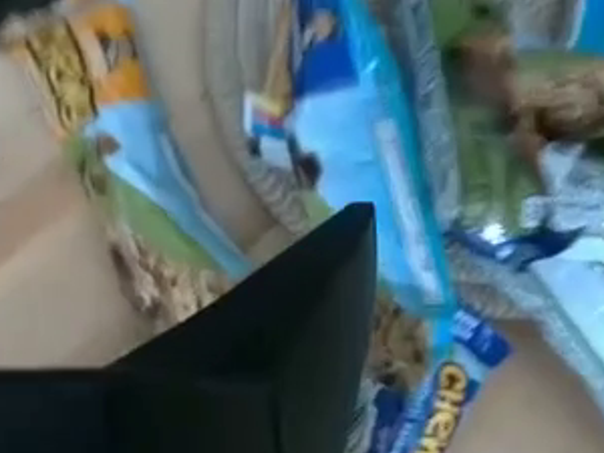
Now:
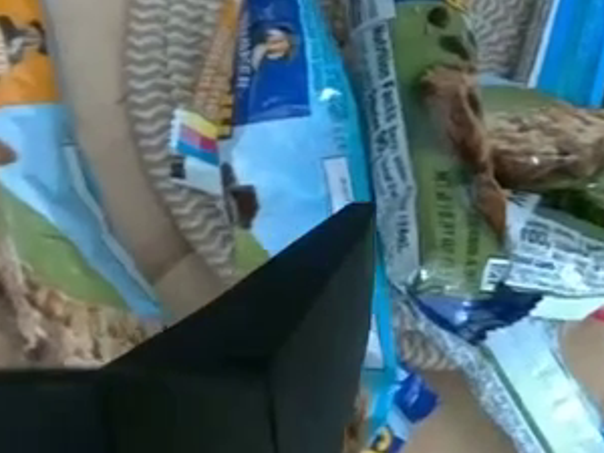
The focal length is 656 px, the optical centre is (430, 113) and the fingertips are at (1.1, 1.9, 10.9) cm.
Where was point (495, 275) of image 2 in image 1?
[536, 212]
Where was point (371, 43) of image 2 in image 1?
[411, 18]
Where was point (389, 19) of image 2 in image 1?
out of view
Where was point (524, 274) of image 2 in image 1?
[571, 218]
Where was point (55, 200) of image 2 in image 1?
[154, 180]
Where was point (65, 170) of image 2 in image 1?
[160, 153]
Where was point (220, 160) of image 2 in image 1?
[286, 133]
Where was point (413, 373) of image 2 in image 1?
[483, 322]
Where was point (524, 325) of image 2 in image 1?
[582, 269]
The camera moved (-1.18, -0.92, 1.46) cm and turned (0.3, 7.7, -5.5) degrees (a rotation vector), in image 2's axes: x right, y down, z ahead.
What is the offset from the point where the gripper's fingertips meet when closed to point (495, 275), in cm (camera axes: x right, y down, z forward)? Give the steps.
Same point in image 1: (536, 212)
Lens distortion: small
Corrected for the turn = (536, 212) rotated by (-0.3, -7.7, 5.5) degrees = (437, 220)
Shift in x = 437 - 495 = -58 px
Pixels from centre = 437 - 430 = 7 px
Depth = (focal length * move right - pixels from centre * move ahead) / shift = (656 * (-1.18) - 7 * 1.46) / (-58) = (-774.08 - 10.22) / (-58) = -784.3 / (-58) = 13.5 cm
Right of the camera = (x - centre x) * depth / focal length = (495 - 430) * 13.5 / 656 = 1.3 cm
Down from the camera = (y - centre y) * depth / focal length = (275 - 113) * 13.5 / 656 = 3.3 cm
From the fingertips = (right, down, depth) - fingertips = (1.3, 3.3, 13.5) - (1.1, 1.9, 10.9) = (0.2, 1.4, 2.6) cm
Would closing now pinch that exact spot? no
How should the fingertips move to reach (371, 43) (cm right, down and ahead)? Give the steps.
Same point in image 1: (411, 18)
Lens distortion: small
Corrected for the turn = (411, 18) rotated by (-0.3, -7.7, 5.5) degrees = (331, 15)
Shift in x = 331 - 371 = -40 px
Pixels from centre = 331 - 430 = -99 px
Depth = (focal length * move right - pixels from centre * move ahead) / shift = (656 * (-1.18) - (-99) * 1.46) / (-40) = (-774.08 - (-144.54)) / (-40) = -629.54 / (-40) = 15.7 cm
Right of the camera = (x - centre x) * depth / focal length = (371 - 430) * 15.7 / 656 = -1.4 cm
Down from the camera = (y - centre y) * depth / focal length = (43 - 113) * 15.7 / 656 = -1.7 cm
From the fingertips = (right, down, depth) - fingertips = (-1.4, -1.7, 15.7) - (1.1, 1.9, 10.9) = (-2.5, -3.6, 4.8) cm
Would closing now pinch that exact spot? no
